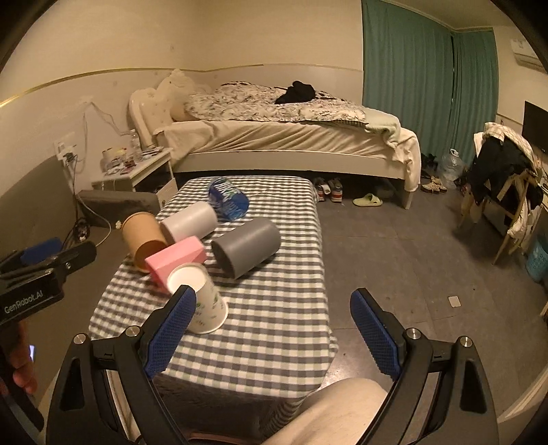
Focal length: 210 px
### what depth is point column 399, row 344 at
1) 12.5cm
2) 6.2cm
2

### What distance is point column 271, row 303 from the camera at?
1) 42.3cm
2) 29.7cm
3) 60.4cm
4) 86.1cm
2

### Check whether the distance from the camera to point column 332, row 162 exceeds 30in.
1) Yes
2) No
1

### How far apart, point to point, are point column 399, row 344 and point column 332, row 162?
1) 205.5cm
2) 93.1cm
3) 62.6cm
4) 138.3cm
4

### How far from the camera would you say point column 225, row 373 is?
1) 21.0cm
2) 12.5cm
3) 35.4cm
1

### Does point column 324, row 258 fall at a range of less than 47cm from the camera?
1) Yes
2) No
2

